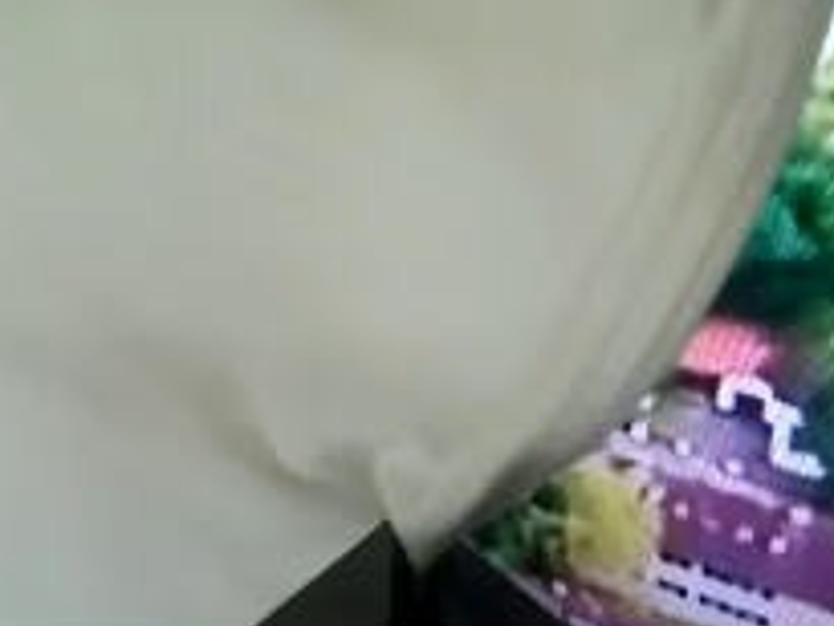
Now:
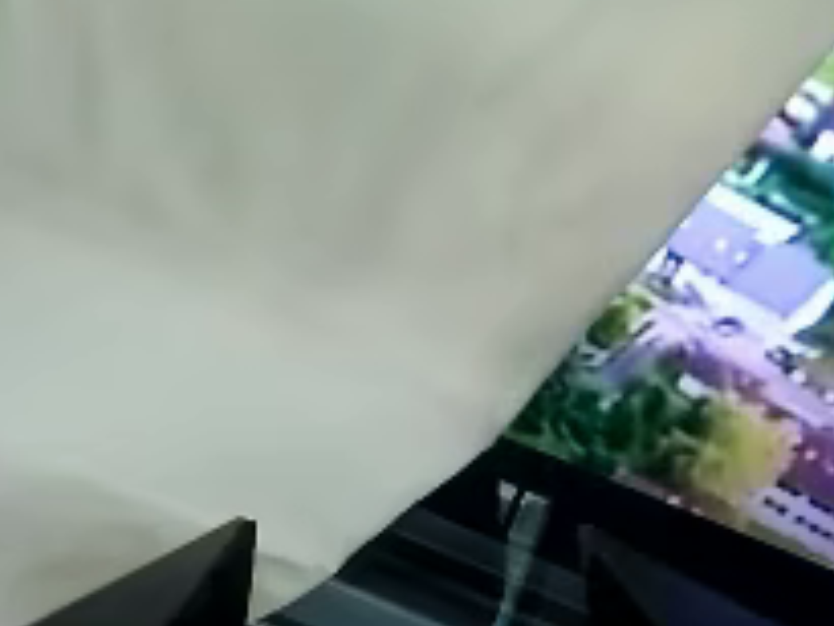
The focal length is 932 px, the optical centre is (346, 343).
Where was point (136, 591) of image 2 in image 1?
on the gripper
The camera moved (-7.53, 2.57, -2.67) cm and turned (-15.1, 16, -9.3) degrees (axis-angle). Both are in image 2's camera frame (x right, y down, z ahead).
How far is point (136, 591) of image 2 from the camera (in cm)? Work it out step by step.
Match in image 1: it moves with the camera, so can't triangulate
Depth by eye ≈ 12.1 cm
